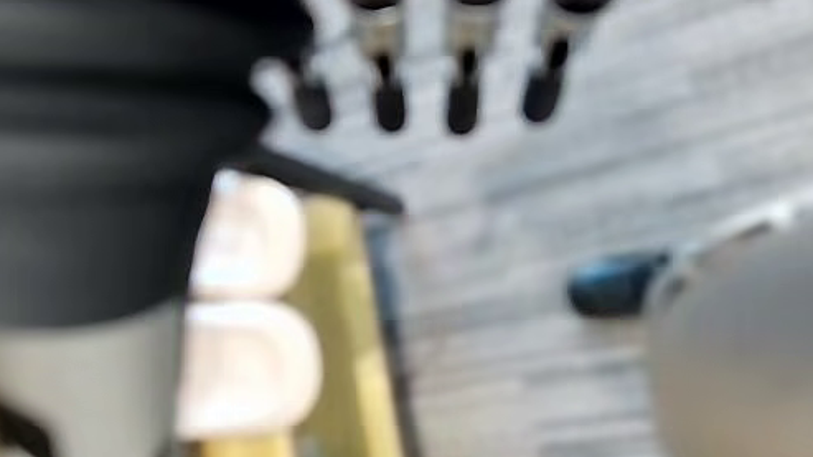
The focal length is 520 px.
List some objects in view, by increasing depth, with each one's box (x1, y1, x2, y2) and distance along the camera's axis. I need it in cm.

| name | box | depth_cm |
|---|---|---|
| white rounded object | [176, 302, 323, 441] | 36.4 |
| white rounded object | [191, 172, 307, 300] | 37.0 |

